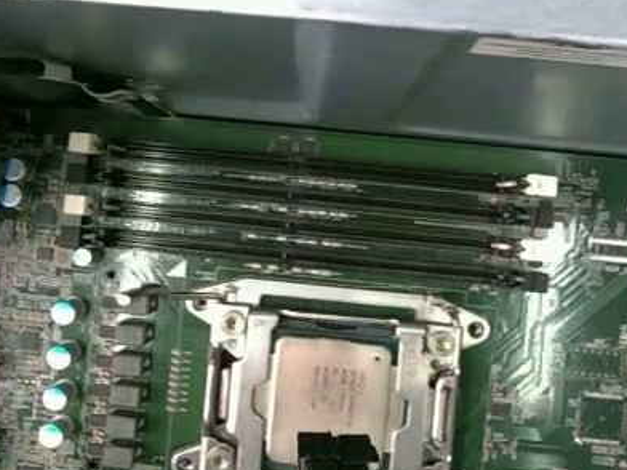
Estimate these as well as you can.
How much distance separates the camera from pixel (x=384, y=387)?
21.2 cm.
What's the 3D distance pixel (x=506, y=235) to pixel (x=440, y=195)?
2.5 cm.
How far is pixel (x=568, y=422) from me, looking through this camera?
22.2 cm.
